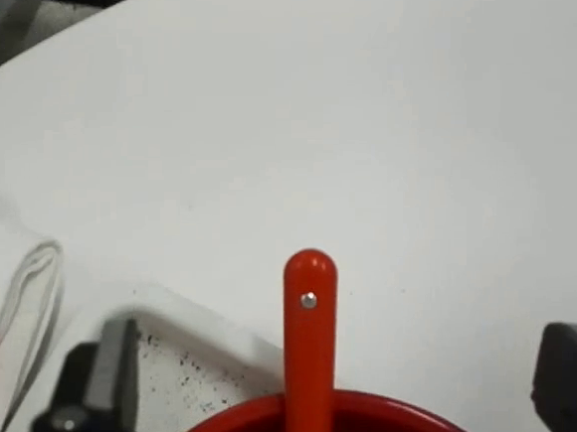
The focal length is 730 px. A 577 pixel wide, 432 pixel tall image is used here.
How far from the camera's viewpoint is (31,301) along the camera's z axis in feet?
0.96

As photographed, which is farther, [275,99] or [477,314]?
[275,99]

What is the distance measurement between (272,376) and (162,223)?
0.10m

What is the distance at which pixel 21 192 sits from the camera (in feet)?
1.18

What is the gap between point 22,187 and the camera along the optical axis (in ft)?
1.18

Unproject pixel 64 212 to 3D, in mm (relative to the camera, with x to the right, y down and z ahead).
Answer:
(-112, -2, 353)

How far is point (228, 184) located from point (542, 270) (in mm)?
146

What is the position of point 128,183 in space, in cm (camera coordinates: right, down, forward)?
(-8.0, -1.7, 35.9)

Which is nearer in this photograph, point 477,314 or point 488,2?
point 477,314

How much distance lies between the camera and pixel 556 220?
13.38 inches

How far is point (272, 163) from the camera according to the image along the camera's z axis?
0.36 meters

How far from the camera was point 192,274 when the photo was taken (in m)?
0.34

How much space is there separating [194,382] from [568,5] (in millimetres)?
259

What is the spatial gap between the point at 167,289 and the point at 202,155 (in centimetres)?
7.1

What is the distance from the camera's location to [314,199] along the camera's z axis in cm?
35.1

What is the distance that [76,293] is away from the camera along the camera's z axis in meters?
0.34

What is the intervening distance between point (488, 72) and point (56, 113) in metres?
0.22

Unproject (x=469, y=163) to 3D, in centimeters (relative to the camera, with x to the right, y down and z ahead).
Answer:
(8.2, -2.4, 35.3)

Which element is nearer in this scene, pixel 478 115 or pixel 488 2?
pixel 478 115

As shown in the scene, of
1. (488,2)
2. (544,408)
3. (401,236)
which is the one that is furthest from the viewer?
(488,2)

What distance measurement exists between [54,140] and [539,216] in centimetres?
23.6

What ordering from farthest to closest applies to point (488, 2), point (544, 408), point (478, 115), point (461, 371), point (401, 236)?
point (488, 2) → point (478, 115) → point (401, 236) → point (461, 371) → point (544, 408)

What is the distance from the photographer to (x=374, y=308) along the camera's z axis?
329 millimetres
